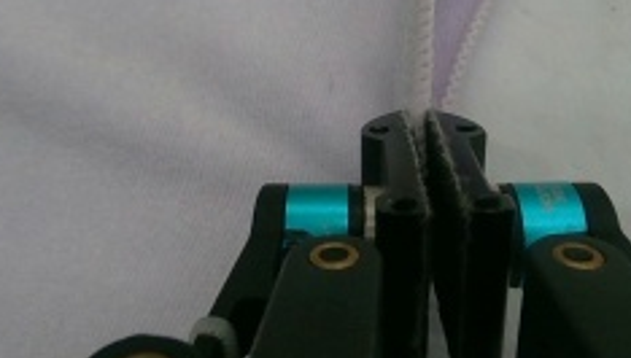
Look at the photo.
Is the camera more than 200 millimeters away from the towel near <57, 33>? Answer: no
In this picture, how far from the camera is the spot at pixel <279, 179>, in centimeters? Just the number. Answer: 12.6
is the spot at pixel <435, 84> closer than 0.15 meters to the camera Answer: yes
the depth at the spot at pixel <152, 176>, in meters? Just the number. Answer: 0.133
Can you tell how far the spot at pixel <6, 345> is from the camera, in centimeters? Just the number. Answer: 12.4
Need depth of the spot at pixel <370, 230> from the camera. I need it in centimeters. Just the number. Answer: 8.1
